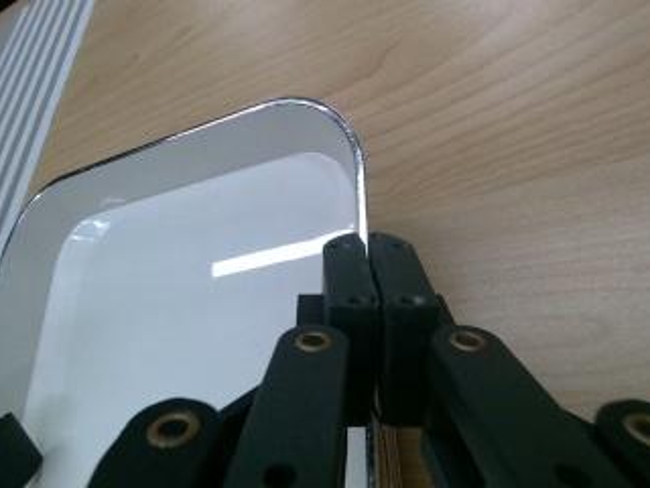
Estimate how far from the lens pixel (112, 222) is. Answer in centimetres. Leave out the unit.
19.2
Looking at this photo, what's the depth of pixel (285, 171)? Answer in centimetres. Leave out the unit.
16.5
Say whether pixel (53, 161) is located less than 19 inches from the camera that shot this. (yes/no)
yes
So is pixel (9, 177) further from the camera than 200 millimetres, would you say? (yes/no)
yes
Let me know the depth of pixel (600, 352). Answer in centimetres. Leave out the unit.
11.0
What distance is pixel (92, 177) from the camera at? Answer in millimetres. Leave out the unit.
180
